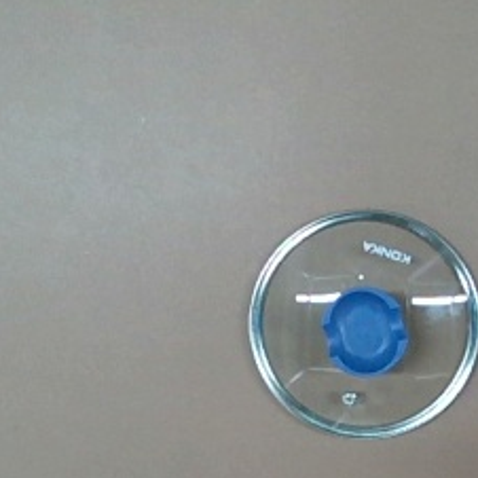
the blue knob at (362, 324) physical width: 0.06 meters
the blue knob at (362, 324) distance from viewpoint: 0.56 meters
